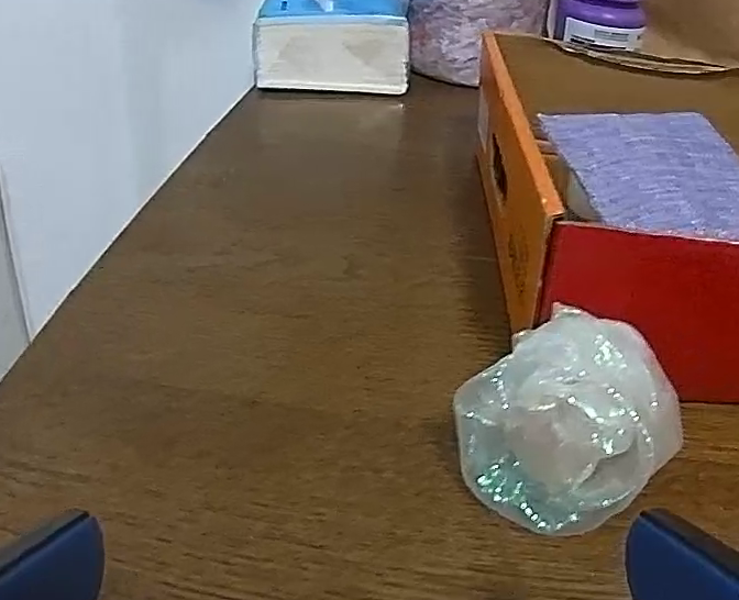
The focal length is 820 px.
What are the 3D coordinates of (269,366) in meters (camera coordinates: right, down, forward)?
(-0.037, 0.024, 0.301)

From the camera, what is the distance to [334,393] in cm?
28.9

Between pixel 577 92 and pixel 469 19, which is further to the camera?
pixel 469 19

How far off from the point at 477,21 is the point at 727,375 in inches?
13.84

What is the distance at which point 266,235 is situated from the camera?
380mm

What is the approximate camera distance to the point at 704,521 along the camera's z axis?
24.1 centimetres

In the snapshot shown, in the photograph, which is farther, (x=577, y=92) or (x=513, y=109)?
(x=577, y=92)

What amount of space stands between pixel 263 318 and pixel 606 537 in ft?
0.524

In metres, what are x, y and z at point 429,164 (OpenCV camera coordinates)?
(0.034, -0.076, 0.456)

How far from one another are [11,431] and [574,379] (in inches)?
7.34

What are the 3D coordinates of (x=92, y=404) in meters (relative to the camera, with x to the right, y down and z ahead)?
(-0.098, 0.037, 0.277)

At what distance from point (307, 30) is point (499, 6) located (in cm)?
13.5

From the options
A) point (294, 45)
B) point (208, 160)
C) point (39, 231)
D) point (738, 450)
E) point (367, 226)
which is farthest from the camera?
point (39, 231)

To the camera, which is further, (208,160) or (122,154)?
(122,154)

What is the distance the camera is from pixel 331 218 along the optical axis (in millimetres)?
397

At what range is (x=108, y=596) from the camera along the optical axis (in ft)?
0.691

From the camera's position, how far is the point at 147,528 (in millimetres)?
233

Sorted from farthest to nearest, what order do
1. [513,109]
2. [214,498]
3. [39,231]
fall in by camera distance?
[39,231] → [513,109] → [214,498]

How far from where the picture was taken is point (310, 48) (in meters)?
0.528

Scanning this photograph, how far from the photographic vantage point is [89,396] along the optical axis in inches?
11.02

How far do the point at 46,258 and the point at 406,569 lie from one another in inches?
30.37

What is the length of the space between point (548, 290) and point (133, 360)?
153 mm

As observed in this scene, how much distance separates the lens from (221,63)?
72.4 centimetres
